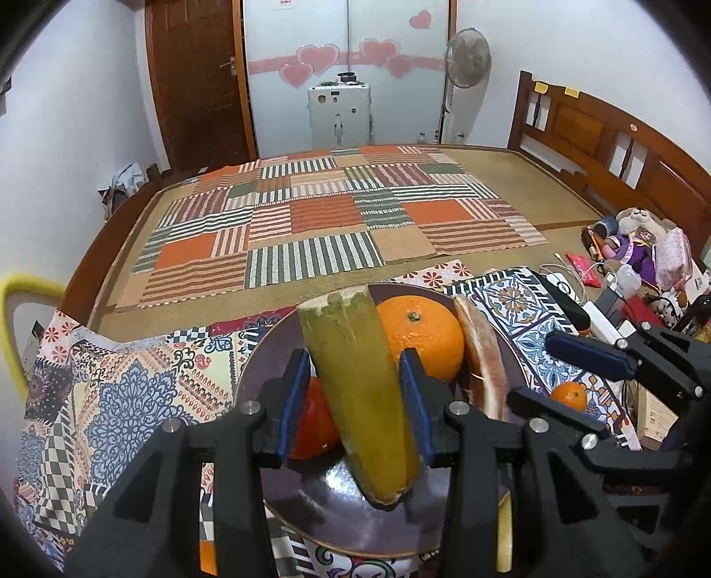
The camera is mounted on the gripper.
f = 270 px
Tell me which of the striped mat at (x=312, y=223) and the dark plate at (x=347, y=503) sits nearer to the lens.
The dark plate

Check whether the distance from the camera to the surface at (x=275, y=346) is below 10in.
Yes

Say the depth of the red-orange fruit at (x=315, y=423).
126mm

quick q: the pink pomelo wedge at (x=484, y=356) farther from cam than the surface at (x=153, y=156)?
No

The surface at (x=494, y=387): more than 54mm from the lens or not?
Yes

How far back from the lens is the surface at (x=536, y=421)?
64mm

